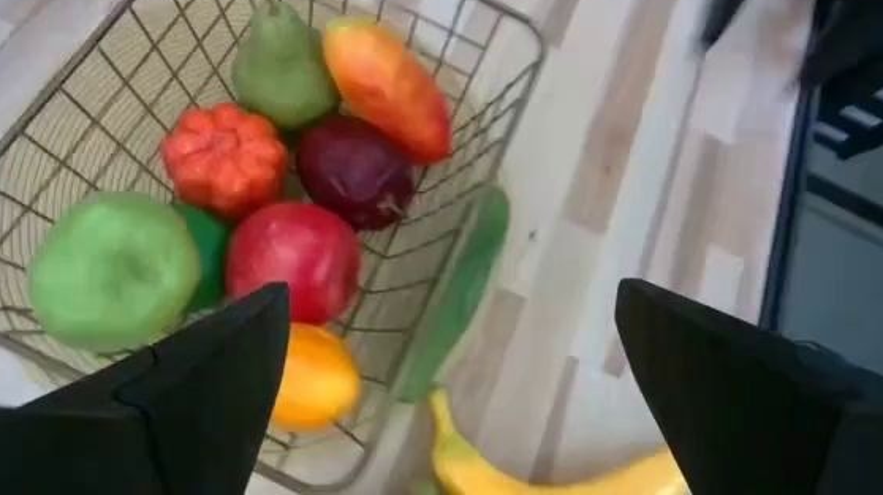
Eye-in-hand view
Gripper shoves the green apple near x=113, y=268 sideways, camera view: which way does it go, left or right?

left

Would pushing the green apple near x=113, y=268 to the left, as seen from the camera, move it toward the pear near x=280, y=71?

no

Is the pear near x=280, y=71 less or more of a hazard to an arm working on the left side of the view than to one on the right?

more

